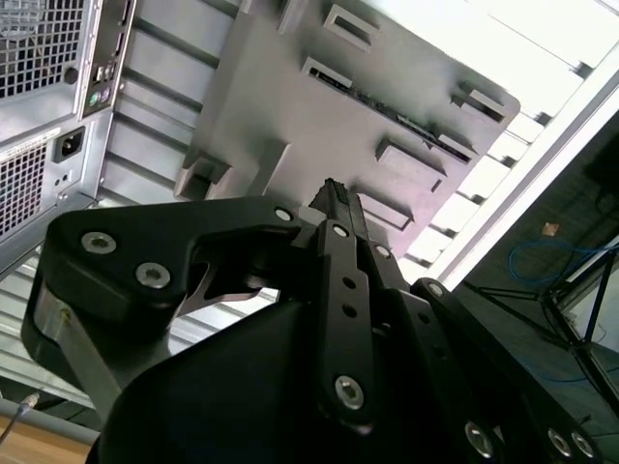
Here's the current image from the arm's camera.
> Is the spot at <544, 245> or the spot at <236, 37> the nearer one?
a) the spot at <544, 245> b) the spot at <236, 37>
b
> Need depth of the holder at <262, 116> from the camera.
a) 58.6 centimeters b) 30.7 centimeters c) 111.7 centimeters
b
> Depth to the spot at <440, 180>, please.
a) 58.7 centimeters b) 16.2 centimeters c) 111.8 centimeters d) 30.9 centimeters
d
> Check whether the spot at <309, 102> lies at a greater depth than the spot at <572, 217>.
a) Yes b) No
b
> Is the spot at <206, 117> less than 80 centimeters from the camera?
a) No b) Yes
b
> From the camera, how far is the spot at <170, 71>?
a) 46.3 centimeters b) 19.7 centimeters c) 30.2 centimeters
c
